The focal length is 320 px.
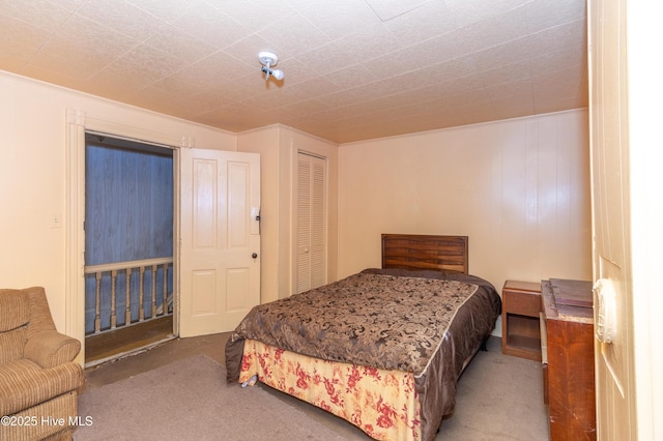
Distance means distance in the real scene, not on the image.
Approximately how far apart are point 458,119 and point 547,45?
152cm

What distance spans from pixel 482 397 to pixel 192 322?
2996 mm

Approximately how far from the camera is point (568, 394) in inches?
65.1

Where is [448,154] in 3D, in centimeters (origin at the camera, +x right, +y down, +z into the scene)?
(142, -80, 388)

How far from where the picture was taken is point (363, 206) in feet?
15.0

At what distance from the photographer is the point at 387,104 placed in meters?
3.06

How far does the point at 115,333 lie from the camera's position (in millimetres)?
3764

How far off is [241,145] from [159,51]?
2.07 meters

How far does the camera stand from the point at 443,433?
6.56ft

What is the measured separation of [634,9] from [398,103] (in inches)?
103

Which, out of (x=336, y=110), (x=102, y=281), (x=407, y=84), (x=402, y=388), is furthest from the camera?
(x=102, y=281)

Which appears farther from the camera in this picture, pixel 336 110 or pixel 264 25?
pixel 336 110

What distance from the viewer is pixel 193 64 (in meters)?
2.28

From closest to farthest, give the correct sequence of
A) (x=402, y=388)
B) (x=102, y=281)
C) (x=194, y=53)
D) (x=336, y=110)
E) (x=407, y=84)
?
(x=402, y=388) → (x=194, y=53) → (x=407, y=84) → (x=336, y=110) → (x=102, y=281)

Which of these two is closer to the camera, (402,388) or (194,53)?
(402,388)

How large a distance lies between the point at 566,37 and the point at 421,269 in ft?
8.77

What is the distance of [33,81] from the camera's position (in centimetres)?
255

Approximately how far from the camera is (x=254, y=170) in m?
3.85

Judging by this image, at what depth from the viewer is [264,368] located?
2447 millimetres

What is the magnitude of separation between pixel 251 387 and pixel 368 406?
1.05 metres

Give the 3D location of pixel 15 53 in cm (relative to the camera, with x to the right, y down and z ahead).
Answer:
(-212, -112, 213)

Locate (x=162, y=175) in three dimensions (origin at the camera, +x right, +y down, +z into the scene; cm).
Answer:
(-243, -65, 456)

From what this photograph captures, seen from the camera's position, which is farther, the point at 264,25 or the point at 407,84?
the point at 407,84
